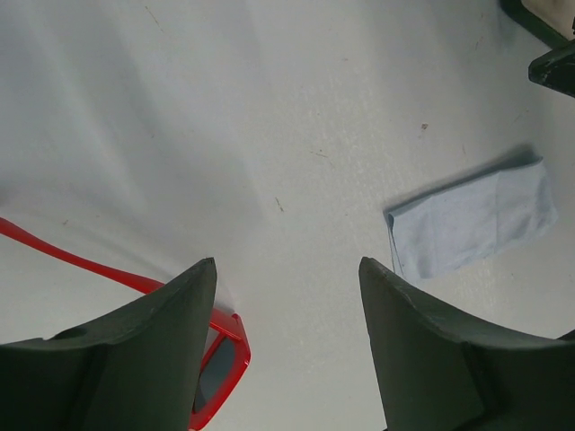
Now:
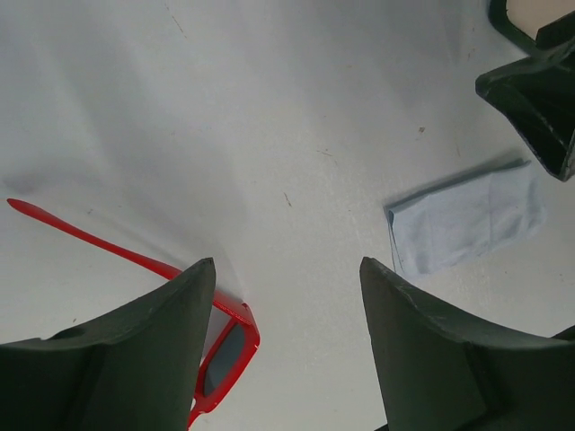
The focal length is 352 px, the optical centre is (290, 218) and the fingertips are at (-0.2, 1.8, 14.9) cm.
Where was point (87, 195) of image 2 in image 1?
[61, 206]
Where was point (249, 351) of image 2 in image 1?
[240, 367]
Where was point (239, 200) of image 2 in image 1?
[228, 207]
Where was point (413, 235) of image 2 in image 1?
[415, 238]
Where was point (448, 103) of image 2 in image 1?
[454, 98]
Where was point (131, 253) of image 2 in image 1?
[107, 268]
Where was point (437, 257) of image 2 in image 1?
[440, 260]
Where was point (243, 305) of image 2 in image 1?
[234, 317]
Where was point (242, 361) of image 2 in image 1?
[233, 376]
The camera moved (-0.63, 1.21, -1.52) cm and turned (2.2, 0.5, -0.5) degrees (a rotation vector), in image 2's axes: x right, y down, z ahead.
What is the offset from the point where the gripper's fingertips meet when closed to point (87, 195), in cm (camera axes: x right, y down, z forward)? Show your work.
Same point in image 1: (61, 206)
Lens distortion: small
Without the rotation = (61, 206) rotated by (-2.2, -0.5, 0.5) degrees = (57, 217)
Disparity in x = 57 - 87 = -30 px
Pixels from centre = 57 - 290 = -233 px
Depth = (focal length × move right - pixels from centre × move ahead) / disparity = (352 × (-0.63) - (-233) × (-1.52)) / (-30) = (-221.76 - 354.16) / (-30) = -575.92 / (-30) = 19.2 cm
Right of the camera = (x - centre x) × depth / focal length = (87 - 290) × 19.2 / 352 = -11.1 cm
Down from the camera = (y - centre y) × depth / focal length = (195 - 218) × 19.2 / 352 = -1.3 cm
From the fingertips = (right, down, depth) - fingertips = (-11.1, -1.3, 19.2) - (-0.2, 1.8, 14.9) = (-10.9, -3.1, 4.3) cm
Between the fingers? no
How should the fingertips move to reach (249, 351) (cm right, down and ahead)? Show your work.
Same point in image 1: (240, 367)
Lens distortion: small
Without the rotation = (240, 367) rotated by (-2.2, -0.5, 0.5) degrees = (235, 383)
Disparity in y = 383 - 351 = 32 px
Pixels from centre = 383 - 218 = 165 px
Depth = (focal length × move down - pixels from centre × move ahead) / disparity = (352 × 1.21 - 165 × (-1.52)) / 32 = (425.92 - (-250.8)) / 32 = 676.72 / 32 = 21.1 cm
Right of the camera = (x - centre x) × depth / focal length = (249 - 290) × 21.1 / 352 = -2.5 cm
Down from the camera = (y - centre y) × depth / focal length = (351 - 218) × 21.1 / 352 = 8.0 cm
From the fingertips = (right, down, depth) - fingertips = (-2.5, 8.0, 21.1) - (-0.2, 1.8, 14.9) = (-2.3, 6.2, 6.2) cm
Between the fingers? no
